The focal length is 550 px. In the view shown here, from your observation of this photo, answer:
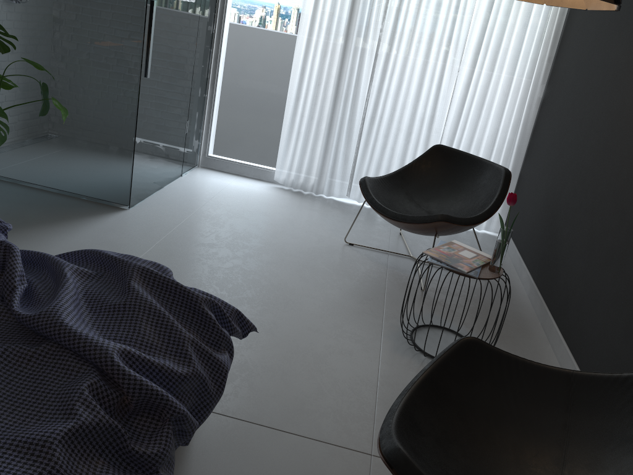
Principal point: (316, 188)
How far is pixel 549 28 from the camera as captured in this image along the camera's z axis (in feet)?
12.5

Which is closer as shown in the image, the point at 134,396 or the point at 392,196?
the point at 134,396

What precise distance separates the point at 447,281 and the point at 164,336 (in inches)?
90.3

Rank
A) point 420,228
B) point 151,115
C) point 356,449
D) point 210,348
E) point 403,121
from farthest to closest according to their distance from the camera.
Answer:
point 403,121, point 151,115, point 420,228, point 356,449, point 210,348

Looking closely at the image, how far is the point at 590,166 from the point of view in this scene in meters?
2.77

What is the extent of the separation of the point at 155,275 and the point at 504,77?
3293mm

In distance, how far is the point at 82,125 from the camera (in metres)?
3.33

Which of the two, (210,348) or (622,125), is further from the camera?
(622,125)

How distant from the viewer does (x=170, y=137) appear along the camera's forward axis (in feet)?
12.6

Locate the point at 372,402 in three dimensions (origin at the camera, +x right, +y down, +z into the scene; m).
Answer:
(0.21, 0.81, 2.08)

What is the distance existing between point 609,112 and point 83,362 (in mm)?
2581

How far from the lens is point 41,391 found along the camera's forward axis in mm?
1059

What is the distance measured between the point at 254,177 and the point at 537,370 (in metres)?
3.15

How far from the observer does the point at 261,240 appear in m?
3.34

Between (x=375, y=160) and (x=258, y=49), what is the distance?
1269 mm

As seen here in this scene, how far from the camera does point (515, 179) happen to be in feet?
13.5

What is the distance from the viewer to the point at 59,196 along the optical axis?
344 centimetres

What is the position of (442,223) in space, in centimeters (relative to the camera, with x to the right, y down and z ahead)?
(68, 19, 295)

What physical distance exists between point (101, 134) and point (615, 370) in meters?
2.93

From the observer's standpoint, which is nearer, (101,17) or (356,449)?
(356,449)

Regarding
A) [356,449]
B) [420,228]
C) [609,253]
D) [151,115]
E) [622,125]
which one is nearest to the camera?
[356,449]

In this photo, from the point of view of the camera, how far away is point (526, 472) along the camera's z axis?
1.47m

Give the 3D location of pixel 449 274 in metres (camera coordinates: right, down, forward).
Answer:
(0.82, 0.53, 3.36)
